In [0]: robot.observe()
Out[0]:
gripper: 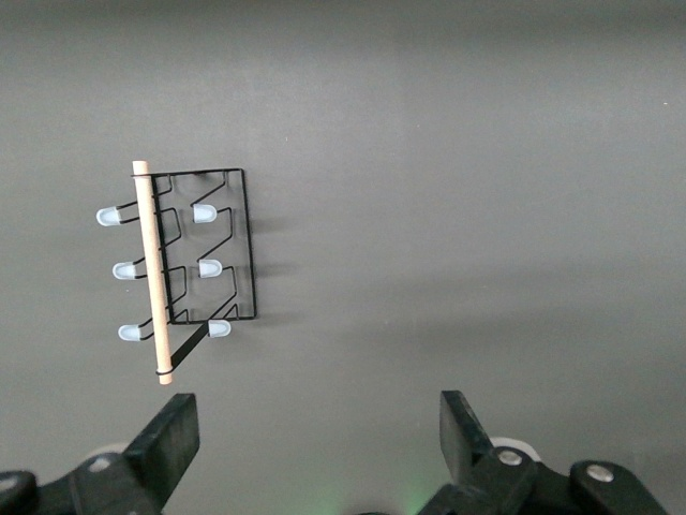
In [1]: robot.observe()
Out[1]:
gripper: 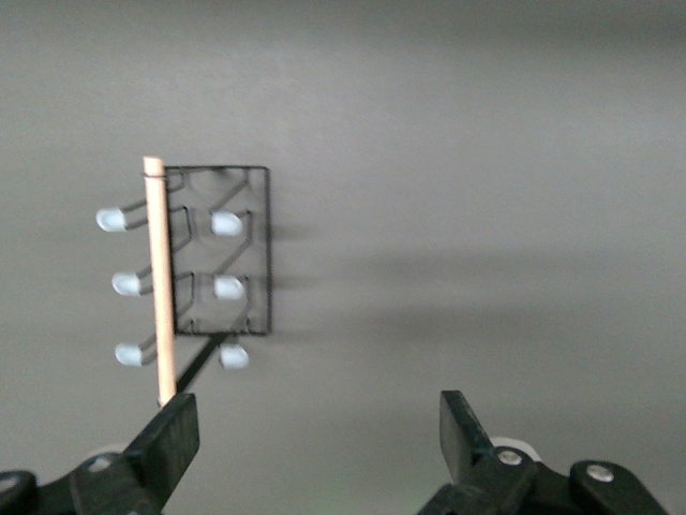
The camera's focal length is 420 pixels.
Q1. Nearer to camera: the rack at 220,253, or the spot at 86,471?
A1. the spot at 86,471

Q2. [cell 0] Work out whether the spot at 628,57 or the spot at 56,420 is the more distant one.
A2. the spot at 56,420

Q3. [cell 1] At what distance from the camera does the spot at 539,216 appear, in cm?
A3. 53.5 cm

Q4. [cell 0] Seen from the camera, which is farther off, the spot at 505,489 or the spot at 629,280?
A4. the spot at 629,280

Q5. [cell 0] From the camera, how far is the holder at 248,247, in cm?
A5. 61.8 cm

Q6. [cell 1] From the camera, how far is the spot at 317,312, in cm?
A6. 56.6 cm

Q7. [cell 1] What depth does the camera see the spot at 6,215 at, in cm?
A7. 53.7 cm

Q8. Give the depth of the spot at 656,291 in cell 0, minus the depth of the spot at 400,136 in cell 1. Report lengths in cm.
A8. 11.7 cm

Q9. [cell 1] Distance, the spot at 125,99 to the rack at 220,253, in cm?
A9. 21.9 cm

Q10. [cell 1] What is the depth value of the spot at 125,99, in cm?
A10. 50.5 cm

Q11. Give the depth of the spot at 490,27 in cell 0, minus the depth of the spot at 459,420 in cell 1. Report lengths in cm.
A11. 43.5 cm

